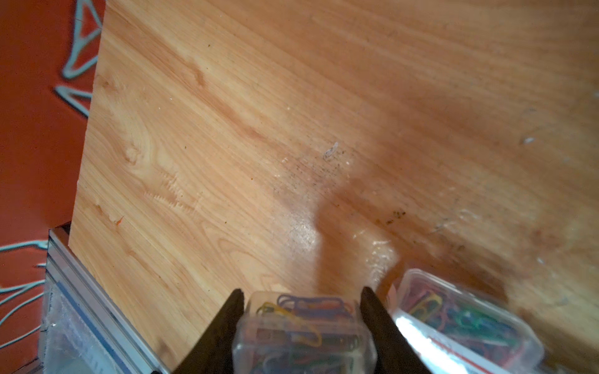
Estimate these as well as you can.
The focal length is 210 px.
Next, the distance between the spot at column 185, row 266 and the spot at column 289, row 223. Report lengths in millimetres. No need to be exact.
Answer:
Approx. 115 millimeters.
Next, the distance between the spot at column 397, row 225 and the spot at column 429, row 314. Report lengths in millimetres. No need to be exact.
Answer:
Approx. 39 millimeters.
Next, the distance between the spot at column 552, row 196 and the spot at column 532, row 224. Report lengths in millimetres. No need to be exact.
Answer:
Approx. 13 millimeters.
distance from camera to the spot at column 397, row 225, in millimetres? No need to be exact.
Answer:
Approx. 112 millimeters.
What's the distance from my viewpoint to the spot at column 552, row 196, in millimetres? No need to be exact.
Answer:
Approx. 89 millimeters.
